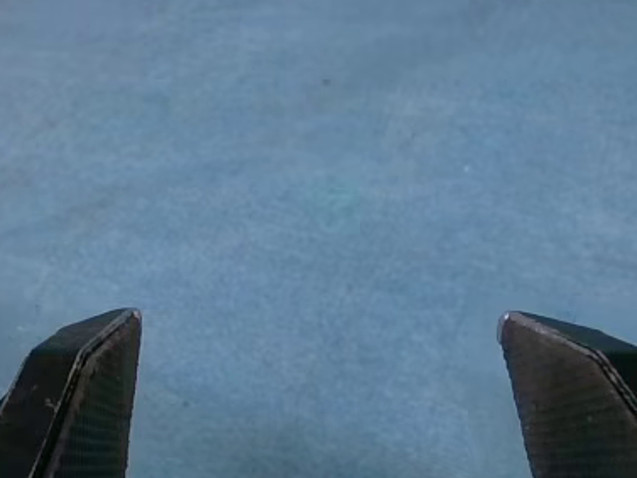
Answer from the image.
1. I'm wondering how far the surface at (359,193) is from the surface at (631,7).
About 10.7 centimetres
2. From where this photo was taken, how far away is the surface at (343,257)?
About 16.9 centimetres
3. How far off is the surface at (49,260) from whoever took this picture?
About 18.1 centimetres
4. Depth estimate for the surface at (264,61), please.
About 23.0 centimetres
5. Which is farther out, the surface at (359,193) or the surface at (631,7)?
The surface at (631,7)
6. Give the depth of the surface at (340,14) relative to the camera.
About 24.1 centimetres
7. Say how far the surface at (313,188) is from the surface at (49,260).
About 7.7 centimetres
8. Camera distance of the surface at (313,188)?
About 18.6 centimetres
